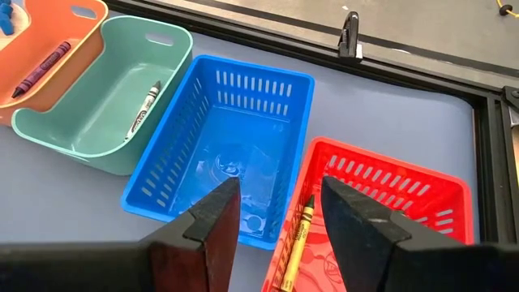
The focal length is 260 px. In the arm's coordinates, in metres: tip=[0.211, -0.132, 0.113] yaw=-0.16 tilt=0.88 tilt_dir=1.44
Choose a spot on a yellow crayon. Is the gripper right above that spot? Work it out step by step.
Yellow crayon: at (298, 242)
Where the gripper would land: (278, 227)
Gap right in the picture ≈ 0.017 m
Gap up in the picture ≈ -0.001 m
Picture right, in the arm's axes = (cos(yaw), sin(yaw)) = (cos(-0.16), sin(-0.16)) = (0.987, -0.159)
Picture up, in the arm's axes = (-sin(yaw), cos(yaw)) = (0.159, 0.987)
Move = gap right · picture right + gap up · picture up = 0.017 · (0.987, -0.159) + (-0.001) · (0.159, 0.987) = (0.017, -0.004) m
New position = tip + move = (0.211, -0.132) + (0.017, -0.004) = (0.228, -0.136) m
Length of the move = √(0.017² + (-0.004)²) = 0.017 m
Lined up (within 0.02 m)? 0.017 < 0.02, so yes
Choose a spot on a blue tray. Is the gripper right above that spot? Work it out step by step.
Blue tray: at (231, 139)
Where the gripper would land: (278, 227)
Gap right in the picture ≈ -0.042 m
Gap up in the picture ≈ 0.099 m
Picture right, in the arm's axes = (cos(yaw), sin(yaw)) = (cos(-0.16), sin(-0.16)) = (0.987, -0.159)
Picture up, in the arm's axes = (-sin(yaw), cos(yaw)) = (0.159, 0.987)
Move = gap right · picture right + gap up · picture up = -0.042 · (0.987, -0.159) + 0.099 · (0.159, 0.987) = (-0.026, 0.104) m
New position = tip + move = (0.211, -0.132) + (-0.026, 0.104) = (0.185, -0.028) m
Length of the move = √((-0.026)² + 0.104²) = 0.107 m
Lined up (within 0.02 m)? 0.107 ≥ 0.02, so no
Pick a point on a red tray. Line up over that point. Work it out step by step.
Red tray: at (389, 195)
Where the gripper would land: (278, 227)
Gap right in the picture ≈ 0.094 m
Gap up in the picture ≈ 0.034 m
Picture right, in the arm's axes = (cos(yaw), sin(yaw)) = (cos(-0.16), sin(-0.16)) = (0.987, -0.159)
Picture up, in the arm's axes = (-sin(yaw), cos(yaw)) = (0.159, 0.987)
Move = gap right · picture right + gap up · picture up = 0.094 · (0.987, -0.159) + 0.034 · (0.159, 0.987) = (0.098, 0.019) m
New position = tip + move = (0.211, -0.132) + (0.098, 0.019) = (0.309, -0.113) m
Length of the move = √(0.098² + 0.019²) = 0.100 m
Lined up before the move (within 0.02 m)? 0.100 ≥ 0.02, so no
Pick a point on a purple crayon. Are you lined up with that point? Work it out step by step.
Purple crayon: at (40, 69)
Where the gripper would land: (278, 227)
Gap right in the picture ≈ -0.258 m
Gap up in the picture ≈ 0.180 m
Picture right, in the arm's axes = (cos(yaw), sin(yaw)) = (cos(-0.16), sin(-0.16)) = (0.987, -0.159)
Picture up, in the arm's axes = (-sin(yaw), cos(yaw)) = (0.159, 0.987)
Move = gap right · picture right + gap up · picture up = -0.258 · (0.987, -0.159) + 0.180 · (0.159, 0.987) = (-0.226, 0.219) m
New position = tip + move = (0.211, -0.132) + (-0.226, 0.219) = (-0.015, 0.087) m
Length of the move = √((-0.226)² + 0.219²) = 0.315 m
Lined up (within 0.02 m)? 0.315 ≥ 0.02, so no
